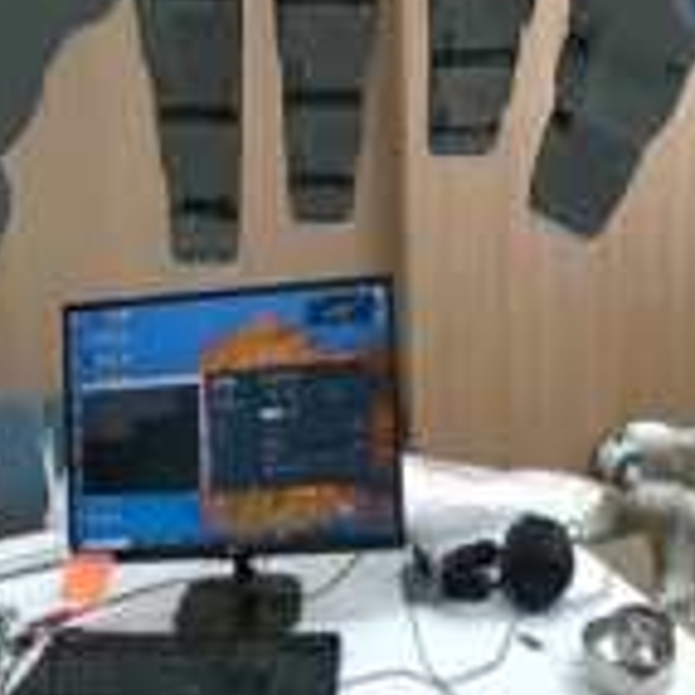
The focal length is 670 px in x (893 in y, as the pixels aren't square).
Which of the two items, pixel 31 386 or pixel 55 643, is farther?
pixel 31 386

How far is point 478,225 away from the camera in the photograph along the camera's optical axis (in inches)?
101.45

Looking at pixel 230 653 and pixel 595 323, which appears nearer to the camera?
pixel 230 653

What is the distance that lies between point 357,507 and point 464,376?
1599mm

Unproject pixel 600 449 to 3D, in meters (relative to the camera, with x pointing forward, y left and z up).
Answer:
(2.673, -0.974, -0.302)

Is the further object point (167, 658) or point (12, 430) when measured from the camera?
point (12, 430)

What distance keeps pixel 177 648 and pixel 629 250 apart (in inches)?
99.40

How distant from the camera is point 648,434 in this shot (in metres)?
2.621

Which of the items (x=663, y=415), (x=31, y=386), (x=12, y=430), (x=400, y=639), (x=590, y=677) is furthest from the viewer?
(x=663, y=415)

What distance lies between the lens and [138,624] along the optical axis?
1.047 meters

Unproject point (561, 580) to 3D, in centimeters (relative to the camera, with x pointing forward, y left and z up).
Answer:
(103.8, -32.4, -27.0)

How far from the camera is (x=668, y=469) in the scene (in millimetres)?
2975

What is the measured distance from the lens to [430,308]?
2558 millimetres

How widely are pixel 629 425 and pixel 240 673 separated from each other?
8.073 feet

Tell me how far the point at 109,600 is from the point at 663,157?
2.670 metres

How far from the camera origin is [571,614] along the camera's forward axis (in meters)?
1.040

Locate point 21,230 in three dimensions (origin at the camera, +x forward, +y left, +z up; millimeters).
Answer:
(2602, 1322, 358)

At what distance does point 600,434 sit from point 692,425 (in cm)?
57.5

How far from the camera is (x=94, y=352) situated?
1.064 meters

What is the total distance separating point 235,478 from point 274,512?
0.075 metres

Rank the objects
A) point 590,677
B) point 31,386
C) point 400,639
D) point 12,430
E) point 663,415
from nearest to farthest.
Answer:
point 590,677
point 400,639
point 12,430
point 31,386
point 663,415

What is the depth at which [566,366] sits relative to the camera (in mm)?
2672

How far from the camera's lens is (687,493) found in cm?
262.9
